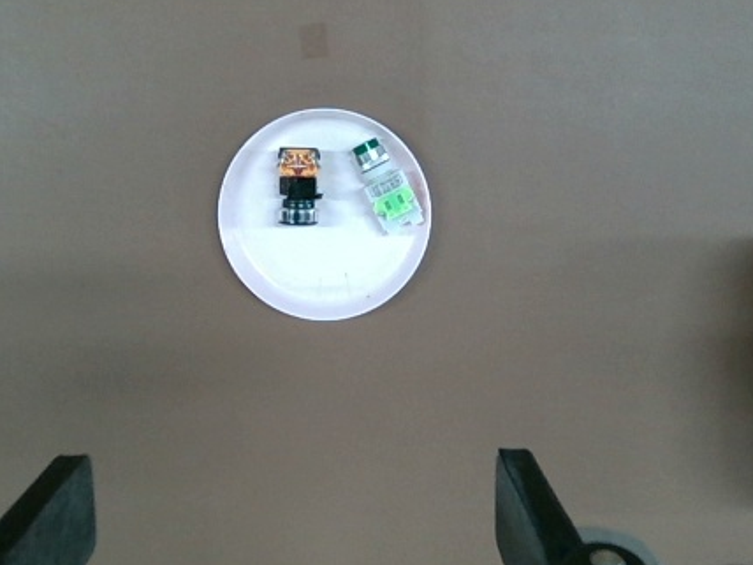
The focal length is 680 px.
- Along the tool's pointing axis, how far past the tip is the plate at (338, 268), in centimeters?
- 44.5 cm.
